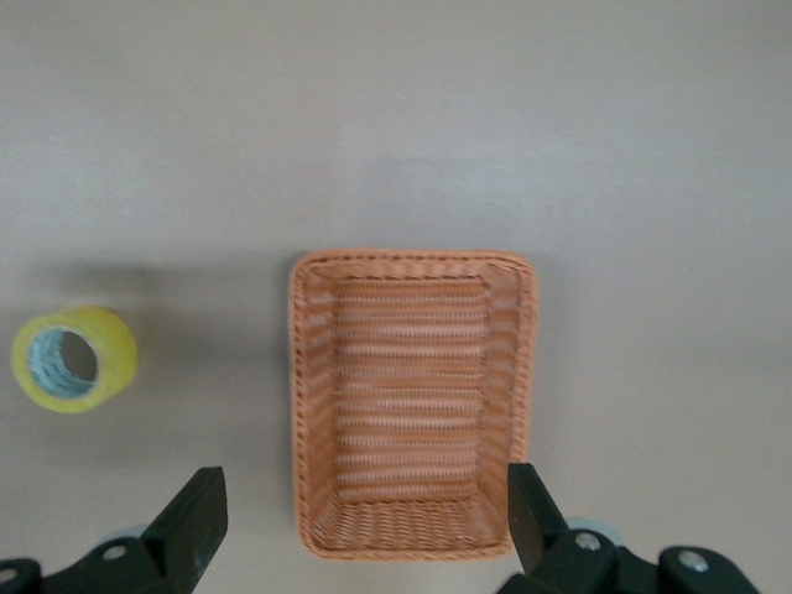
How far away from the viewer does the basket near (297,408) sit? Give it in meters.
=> Close to 0.507 m.
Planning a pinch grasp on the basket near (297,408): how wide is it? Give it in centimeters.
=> My estimate is 24.7 cm.
